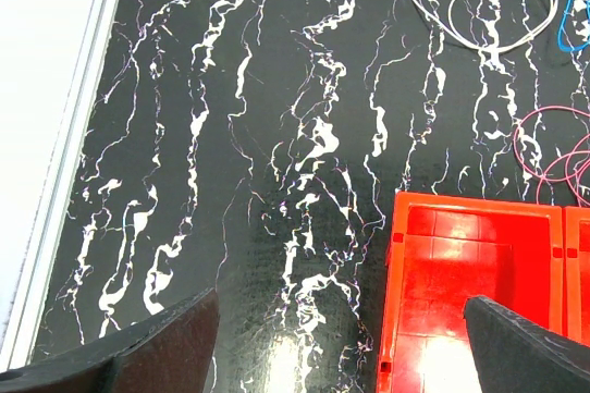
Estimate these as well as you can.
With the gripper as reference, the red tray at (x=458, y=249) sits to the right.
Along where the gripper points, the separation between its tips and the red tray at (x=458, y=249) is 6 inches.
